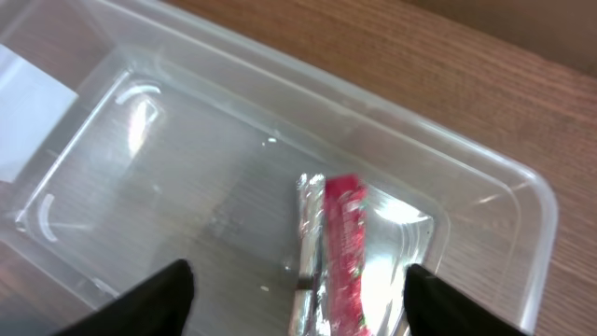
Input: From the camera, how far is the surface at (305, 46)?
Output: Approximately 279 mm.
Input: I'd like the distance from the camera to the surface at (374, 44).
Output: Approximately 276 mm.
Input: Guess how far the surface at (138, 184) is from the lens.
Output: Approximately 248 mm.
Input: depth check: the surface at (306, 77) beyond the surface at (340, 194)? Return a boolean.
Output: False
Input: The surface at (434, 173): less than 80 mm from camera? Return a boolean.
Output: False
Input: depth of the surface at (225, 310)
Output: Approximately 219 mm.
